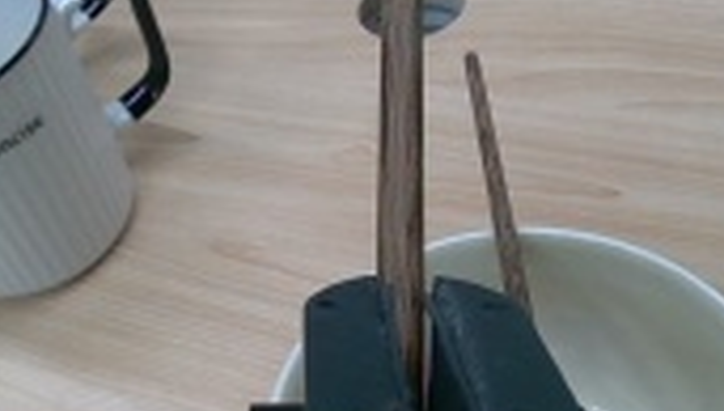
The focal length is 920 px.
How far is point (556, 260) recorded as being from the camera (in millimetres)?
246

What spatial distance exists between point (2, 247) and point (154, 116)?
0.363 ft

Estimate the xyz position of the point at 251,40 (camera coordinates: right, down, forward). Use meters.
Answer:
(-0.052, -0.076, 0.439)

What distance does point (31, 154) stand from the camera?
30.7 centimetres

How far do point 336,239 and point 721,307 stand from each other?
0.159 meters

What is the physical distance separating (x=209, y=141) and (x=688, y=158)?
0.192 m

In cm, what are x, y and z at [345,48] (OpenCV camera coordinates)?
(-0.8, -7.0, 42.5)

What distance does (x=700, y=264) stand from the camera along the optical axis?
1.033 feet

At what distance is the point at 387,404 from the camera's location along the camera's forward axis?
0.082m

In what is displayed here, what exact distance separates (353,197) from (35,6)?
134 millimetres

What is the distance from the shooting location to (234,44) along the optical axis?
1.441 ft

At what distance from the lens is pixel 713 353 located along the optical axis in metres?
0.227

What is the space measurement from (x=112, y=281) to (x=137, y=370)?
0.046 m

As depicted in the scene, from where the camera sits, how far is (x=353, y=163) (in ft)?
1.224

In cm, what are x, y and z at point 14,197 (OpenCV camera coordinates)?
(-11.9, -0.3, 31.0)

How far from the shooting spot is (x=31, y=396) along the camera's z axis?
317 millimetres

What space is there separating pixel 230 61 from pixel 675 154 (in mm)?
201

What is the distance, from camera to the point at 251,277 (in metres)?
0.340
